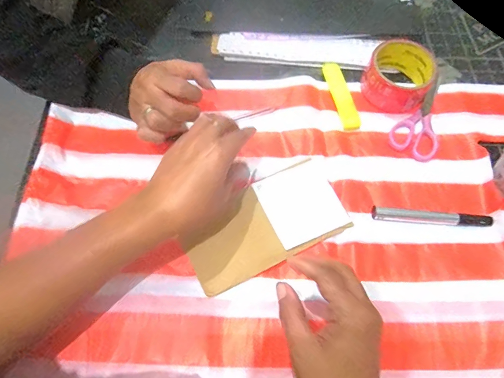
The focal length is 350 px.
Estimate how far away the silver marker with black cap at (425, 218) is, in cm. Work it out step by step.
Endpoints: (371, 212), (493, 222)
True size ≈ 14.2 cm
Size in pixels = √((493 - 371)² + (222 - 212)²) = 122 px
Depth = focal length · true size / size in pixels = 350 · 14.2 / 122 = 40.7 cm
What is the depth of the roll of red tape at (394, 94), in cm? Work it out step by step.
Endpoints: (361, 76), (437, 76)
True size ≈ 10.2 cm
Size in pixels = 437 - 361 = 76 px
Depth = focal length · true size / size in pixels = 350 · 10.2 / 76 = 47.0 cm
